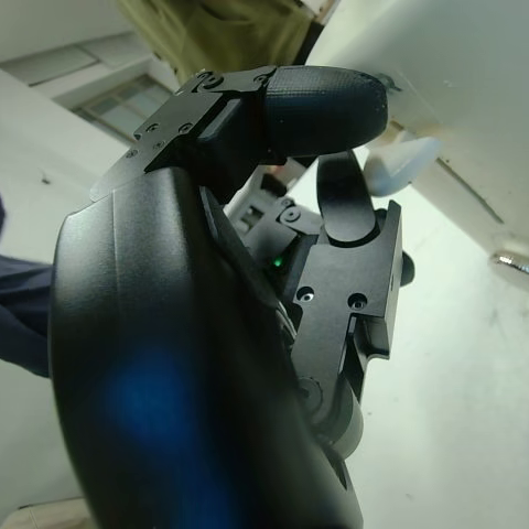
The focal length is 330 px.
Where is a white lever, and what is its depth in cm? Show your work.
Location: (403, 161)
Opposite edges: (396, 143), (409, 183)
Size in the image = sqrt((409 - 396)^2 + (183 - 143)^2) = 42 px
Real size ≈ 1.3 cm
Distance = focal length * real size / size in the image = 330 * 1.3 / 42 = 10.2 cm
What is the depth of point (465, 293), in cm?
21.6
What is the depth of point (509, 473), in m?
0.147
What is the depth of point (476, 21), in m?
0.068
